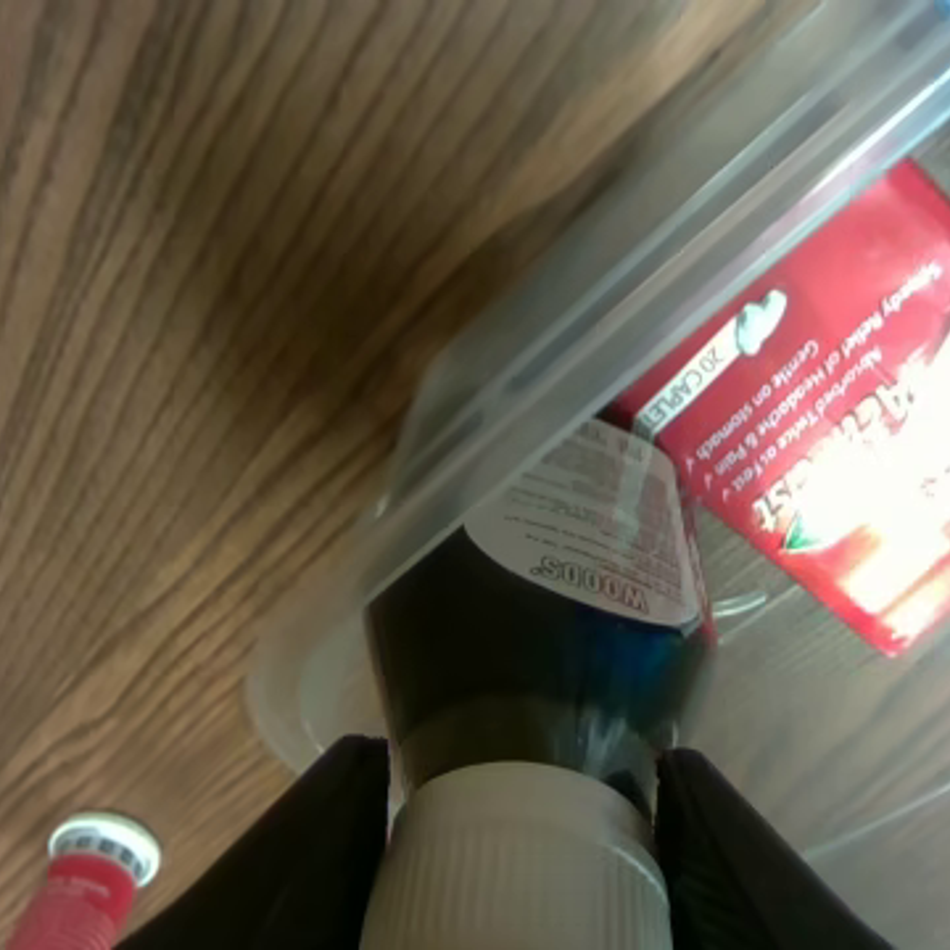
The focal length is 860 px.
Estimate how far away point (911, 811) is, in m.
0.269
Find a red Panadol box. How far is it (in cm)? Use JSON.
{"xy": [885, 412], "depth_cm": 16.2}
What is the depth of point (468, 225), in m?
0.180
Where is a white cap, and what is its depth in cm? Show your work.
Position in the image: (521, 869)
Edges: (386, 856), (650, 856)
Span in the image = 650 - 386 = 264 px
True span: about 2.4 cm
Distance from the camera = focal length * true span / span in the image = 860 * 2.4 / 264 = 7.8 cm
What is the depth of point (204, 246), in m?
0.183
